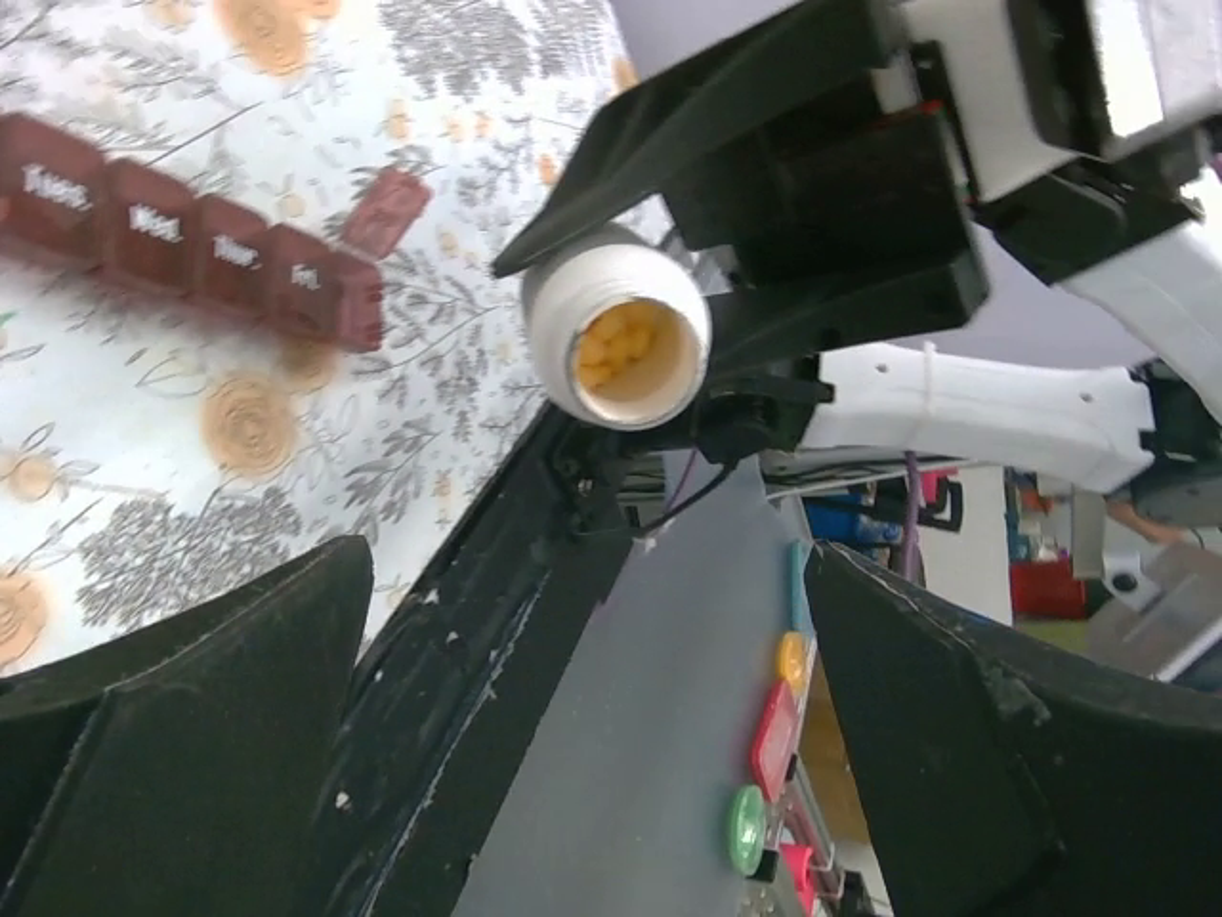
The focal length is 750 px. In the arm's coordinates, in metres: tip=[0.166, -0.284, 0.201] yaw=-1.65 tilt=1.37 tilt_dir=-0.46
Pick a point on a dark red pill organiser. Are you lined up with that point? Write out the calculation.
Dark red pill organiser: at (117, 220)
Where the gripper would land if it went straight down: (94, 593)
Error right in the picture ≈ -0.027 m (measured parallel to the ground, though from here the point appears right of the landing spot)
Error up in the picture ≈ 0.110 m
Picture right, in the arm's axes = (cos(yaw), sin(yaw)) = (cos(-1.65), sin(-1.65)) = (-0.079, -0.997)
Picture up, in the arm's axes = (-sin(yaw), cos(yaw)) = (0.997, -0.079)
Move = error right * picture right + error up * picture up = -0.027 * (-0.079, -0.997) + 0.110 * (0.997, -0.079) = (0.112, 0.018) m
New position = tip + move = (0.166, -0.284) + (0.112, 0.018) = (0.278, -0.266) m
Distance to move = sqrt(0.112^2 + 0.018^2) = 0.113 m
Lined up (within 0.02 m)? 0.113 >= 0.02, so no
